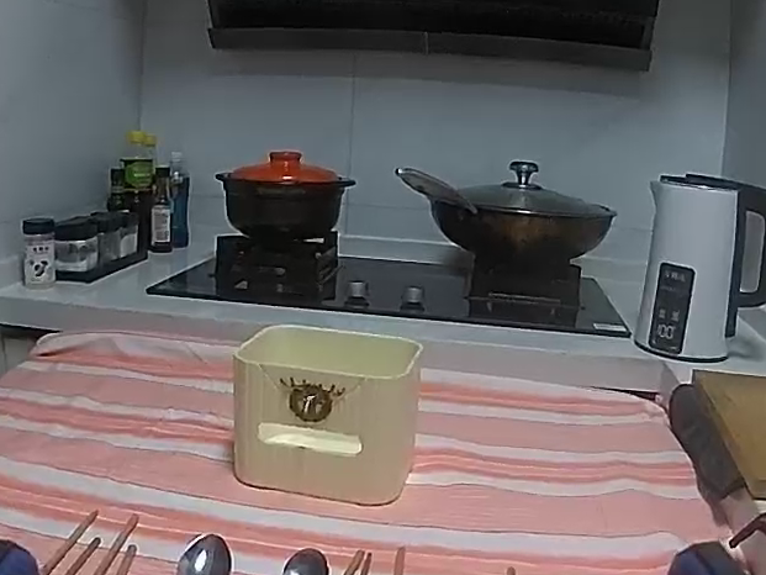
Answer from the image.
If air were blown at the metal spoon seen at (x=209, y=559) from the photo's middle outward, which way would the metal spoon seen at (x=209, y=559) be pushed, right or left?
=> Left
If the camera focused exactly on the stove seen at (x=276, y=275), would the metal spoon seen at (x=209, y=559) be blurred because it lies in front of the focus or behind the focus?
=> In front of the focus
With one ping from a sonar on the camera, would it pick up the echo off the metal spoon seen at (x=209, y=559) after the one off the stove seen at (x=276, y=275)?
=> No
